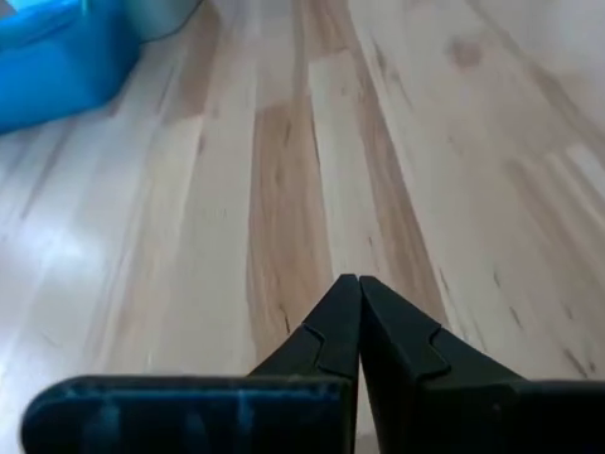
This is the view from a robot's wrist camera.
- farther one between the surface at (431, 133) and the surface at (8, 57): the surface at (8, 57)
- estimated depth of the surface at (587, 238): 16.5 cm
- estimated depth of the surface at (125, 136): 34.8 cm
- farther one between the surface at (354, 363) and the surface at (1, 222): the surface at (1, 222)
- straight-line distance the surface at (125, 136) to the surface at (354, 363): 33.9 cm
- the surface at (401, 270) range from camera: 18.3 cm
